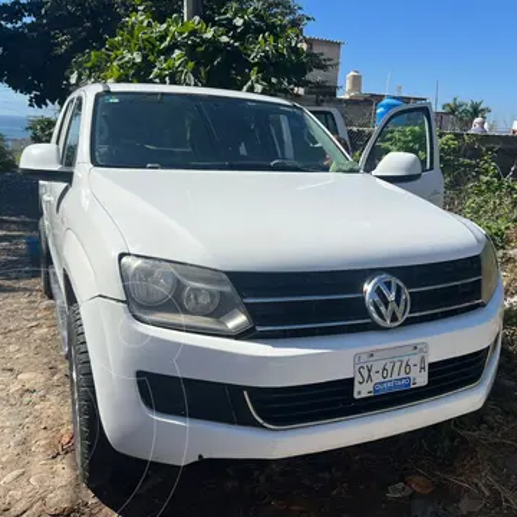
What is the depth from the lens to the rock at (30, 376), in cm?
354.5
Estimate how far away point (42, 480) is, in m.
2.559
